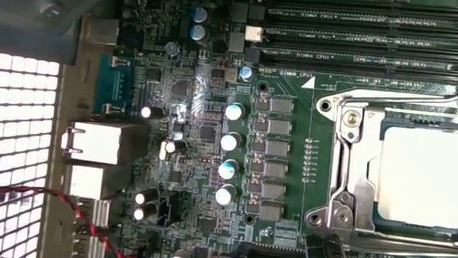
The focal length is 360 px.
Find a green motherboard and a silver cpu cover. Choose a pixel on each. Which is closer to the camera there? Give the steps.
Green motherboard: at (176, 73), depth ≈ 19.2 cm
Silver cpu cover: at (424, 164), depth ≈ 16.7 cm
Depths: 16.7 < 19.2
Closer to the camera: silver cpu cover
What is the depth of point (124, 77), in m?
0.193
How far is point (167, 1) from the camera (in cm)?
19.5
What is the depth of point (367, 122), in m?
0.173
